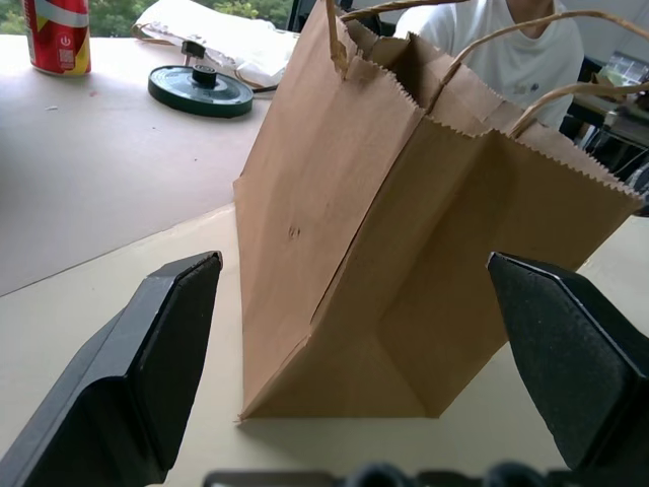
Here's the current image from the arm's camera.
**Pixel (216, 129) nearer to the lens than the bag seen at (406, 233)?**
Nope

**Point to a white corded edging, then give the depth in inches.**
No white corded edging in view, so I can't say.

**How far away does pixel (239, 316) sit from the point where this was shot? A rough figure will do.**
9 inches

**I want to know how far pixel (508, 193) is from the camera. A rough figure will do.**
5 inches

